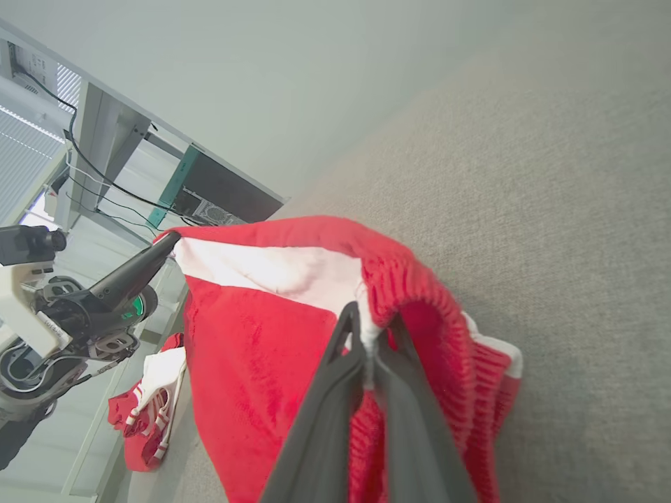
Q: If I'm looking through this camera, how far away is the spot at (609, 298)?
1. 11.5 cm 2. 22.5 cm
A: 1
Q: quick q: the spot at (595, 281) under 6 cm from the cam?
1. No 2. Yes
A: 1
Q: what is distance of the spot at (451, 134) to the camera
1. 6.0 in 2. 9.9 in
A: 2
